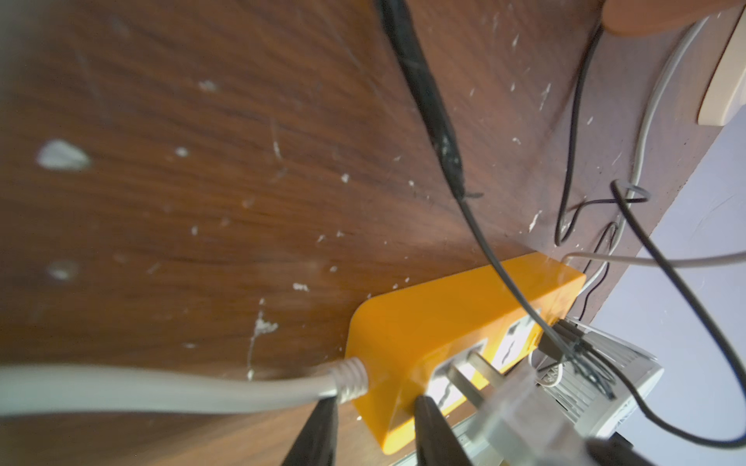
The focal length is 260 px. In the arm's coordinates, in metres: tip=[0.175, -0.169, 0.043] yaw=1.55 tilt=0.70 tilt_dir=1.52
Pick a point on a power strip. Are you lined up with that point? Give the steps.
Power strip: pixel (424, 323)
Going straight down, the gripper lands at: (372, 391)
Offset right in the image: about 0.024 m
Offset up in the image: about 0.018 m
Image right, in the arm's axes = (cos(yaw), sin(yaw)) = (cos(1.55), sin(1.55)) = (0.021, 1.000)
Image up, in the arm's axes = (-sin(yaw), cos(yaw)) = (-1.000, 0.021)
Move = offset right * image right + offset up * image up = 0.024 * (0.021, 1.000) + 0.018 * (-1.000, 0.021) = (-0.017, 0.024) m
New position = tip + move = (0.175, -0.169) + (-0.017, 0.024) = (0.158, -0.145) m
Distance to move = sqrt((-0.017)^2 + 0.024^2) = 0.029 m
Lined up (within 0.02 m)? 0.029 >= 0.02, so no
